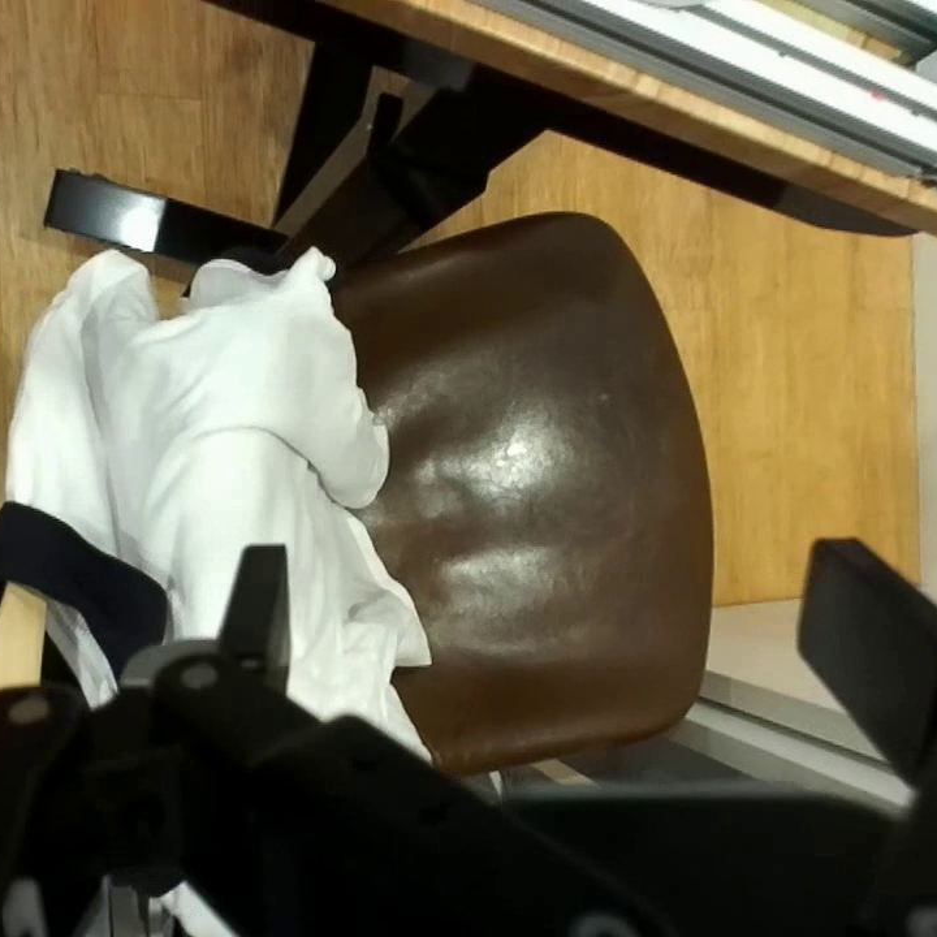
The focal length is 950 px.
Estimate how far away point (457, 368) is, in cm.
93.7
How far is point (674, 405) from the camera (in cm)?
100.9
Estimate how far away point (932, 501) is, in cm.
166.7
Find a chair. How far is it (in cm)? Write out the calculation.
Pixel: (552, 483)
Endpoints: (480, 228), (587, 750)
Size in the image = √((587 - 480)² + (750 - 228)²) = 533 px
Physical size ≈ 54.3 cm
Distance from the camera = focal length · physical size / size in the image = 950 · 54.3 / 533 = 96.8 cm
